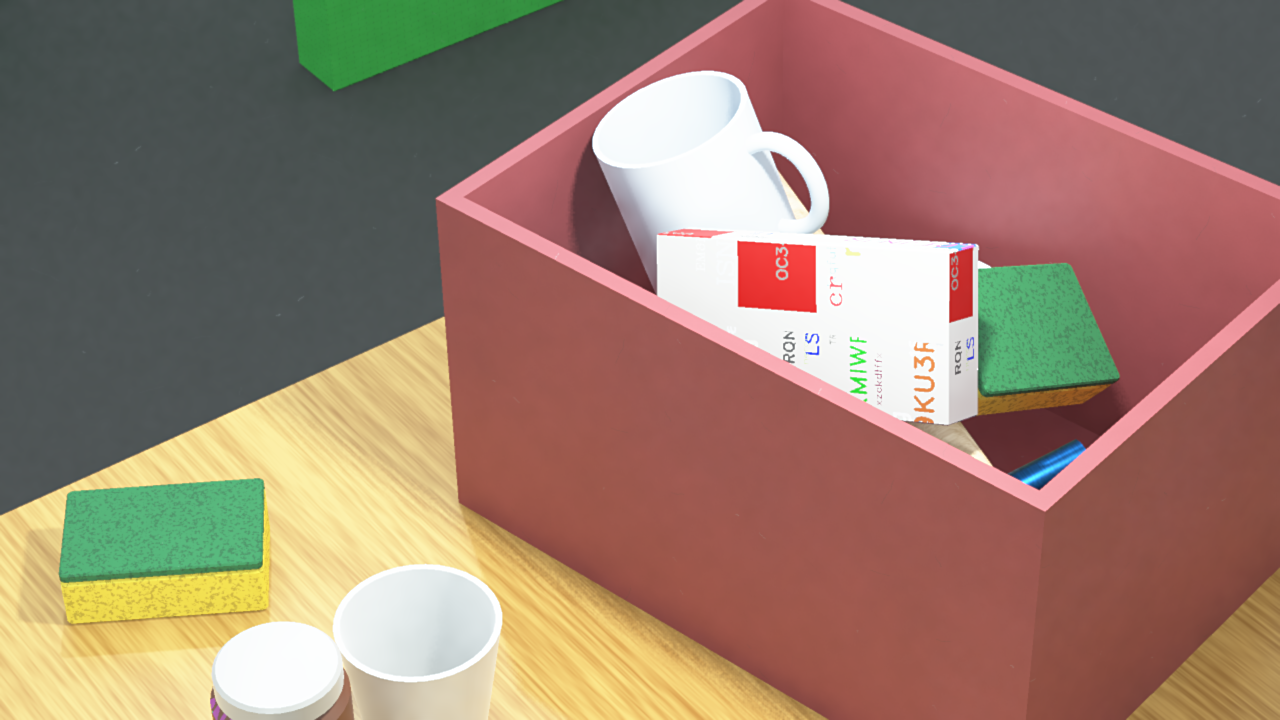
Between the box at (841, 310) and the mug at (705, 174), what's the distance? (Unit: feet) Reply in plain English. The distance of the box at (841, 310) from the mug at (705, 174) is about 0.4 ft.
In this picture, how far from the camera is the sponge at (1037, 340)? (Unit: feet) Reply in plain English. The sponge at (1037, 340) lies at roughly 5.2 ft from the camera.
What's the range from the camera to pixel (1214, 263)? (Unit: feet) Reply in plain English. The photo places pixel (1214, 263) at a depth of 5.3 ft.
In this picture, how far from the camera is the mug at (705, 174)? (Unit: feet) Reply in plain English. The distance between the lens and the mug at (705, 174) is 5.2 ft.
